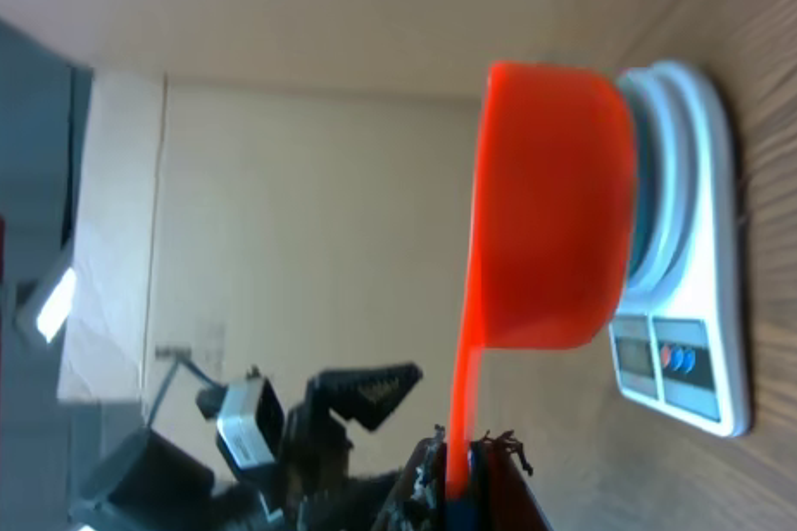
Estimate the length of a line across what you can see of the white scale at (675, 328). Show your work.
Real size ≈ 21.4 cm
Edges: (659, 64), (683, 420)
Apparent size = √((683 − 659)² + (420 − 64)²) = 357 px
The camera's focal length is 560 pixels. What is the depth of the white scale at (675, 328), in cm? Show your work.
Depth = focal length × real size / apparent size = 560 × 21.4 / 357 = 33.6 cm
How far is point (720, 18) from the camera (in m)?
0.322
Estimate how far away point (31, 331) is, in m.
2.272
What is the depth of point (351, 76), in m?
1.024
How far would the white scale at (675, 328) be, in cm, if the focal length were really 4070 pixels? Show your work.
Depth = focal length × real size / apparent size = 4070 × 21.4 / 357 = 244.0 cm
